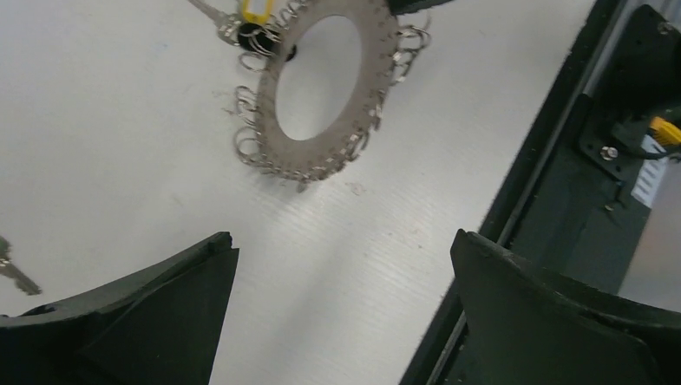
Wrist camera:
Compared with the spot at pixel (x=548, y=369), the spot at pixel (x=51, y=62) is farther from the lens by 7.4 inches.
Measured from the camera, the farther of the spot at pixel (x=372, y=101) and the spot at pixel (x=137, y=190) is the spot at pixel (x=137, y=190).
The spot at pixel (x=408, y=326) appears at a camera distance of 12.3 inches.
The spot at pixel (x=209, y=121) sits 11.5 inches from the camera.
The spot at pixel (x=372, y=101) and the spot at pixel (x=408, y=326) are 7.7 inches apart.
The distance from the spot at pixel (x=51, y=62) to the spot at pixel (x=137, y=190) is 4.2 inches.
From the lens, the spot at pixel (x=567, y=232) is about 14.0 inches away.
